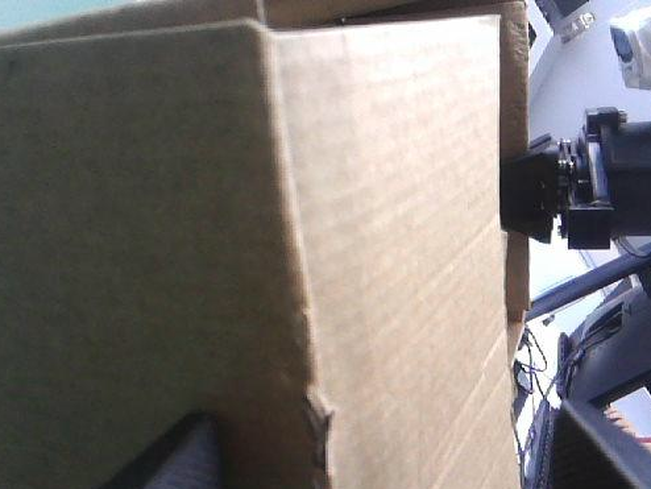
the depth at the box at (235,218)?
About 0.100 meters.

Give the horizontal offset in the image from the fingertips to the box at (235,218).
Left: 0.024 meters.

